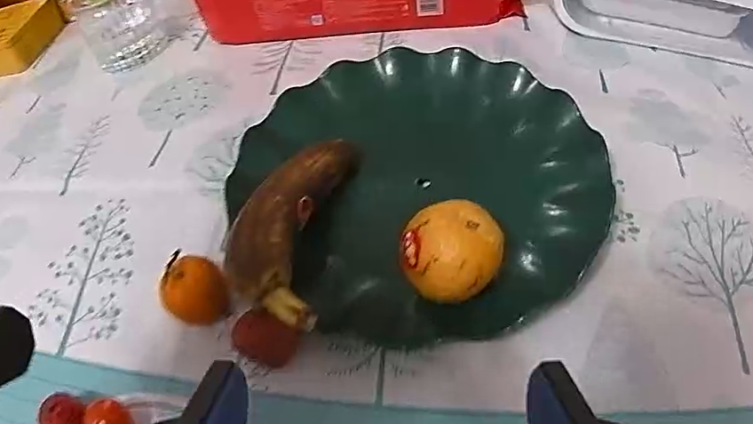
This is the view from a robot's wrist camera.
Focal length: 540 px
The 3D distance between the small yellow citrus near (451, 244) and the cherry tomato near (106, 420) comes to 20.6 centimeters.
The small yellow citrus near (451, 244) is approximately 5.3 centimeters in width.
